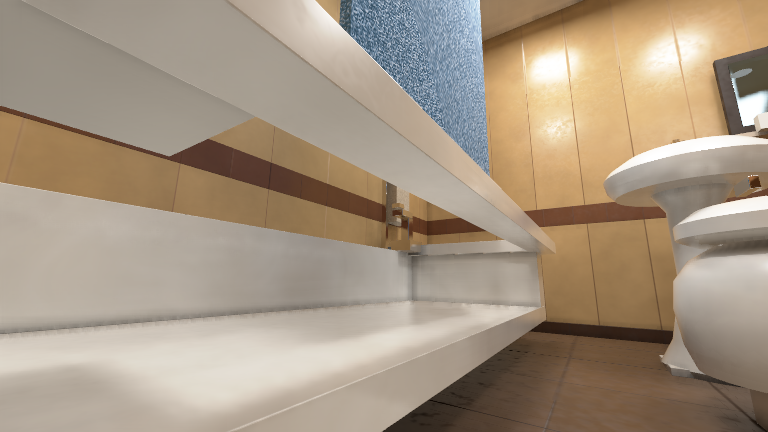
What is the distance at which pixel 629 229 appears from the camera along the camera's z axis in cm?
210.3

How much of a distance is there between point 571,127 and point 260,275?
246.9 centimetres

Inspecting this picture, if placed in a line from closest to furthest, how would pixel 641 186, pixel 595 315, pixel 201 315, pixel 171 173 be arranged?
pixel 201 315 → pixel 171 173 → pixel 641 186 → pixel 595 315

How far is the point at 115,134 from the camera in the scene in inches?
17.87

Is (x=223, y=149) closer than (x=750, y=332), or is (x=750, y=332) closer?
(x=750, y=332)

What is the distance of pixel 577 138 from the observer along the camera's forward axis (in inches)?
93.70

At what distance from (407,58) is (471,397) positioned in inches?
42.67

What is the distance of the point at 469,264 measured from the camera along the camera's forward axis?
199.4cm

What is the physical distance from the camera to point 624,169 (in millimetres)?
1380

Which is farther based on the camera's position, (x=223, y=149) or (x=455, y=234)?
(x=455, y=234)

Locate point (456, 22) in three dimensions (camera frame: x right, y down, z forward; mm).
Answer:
(348, -930, 1488)

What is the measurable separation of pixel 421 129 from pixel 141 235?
2.971ft

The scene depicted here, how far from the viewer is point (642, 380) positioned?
3.791ft

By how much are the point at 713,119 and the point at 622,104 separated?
50.0 centimetres

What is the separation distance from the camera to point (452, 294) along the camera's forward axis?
2.02 m

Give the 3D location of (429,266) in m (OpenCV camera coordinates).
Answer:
(0.315, 0.350, 2.146)

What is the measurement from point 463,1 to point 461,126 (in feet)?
2.54

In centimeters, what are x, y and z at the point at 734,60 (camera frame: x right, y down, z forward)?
(214.6, -95.2, 189.6)

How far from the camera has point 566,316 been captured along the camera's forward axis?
2212 mm

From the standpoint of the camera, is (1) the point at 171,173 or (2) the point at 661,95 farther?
(2) the point at 661,95

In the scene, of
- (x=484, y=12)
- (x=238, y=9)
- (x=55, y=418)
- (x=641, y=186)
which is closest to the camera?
(x=238, y=9)

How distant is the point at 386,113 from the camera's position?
0.37 m

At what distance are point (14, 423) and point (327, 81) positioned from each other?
16.04 inches
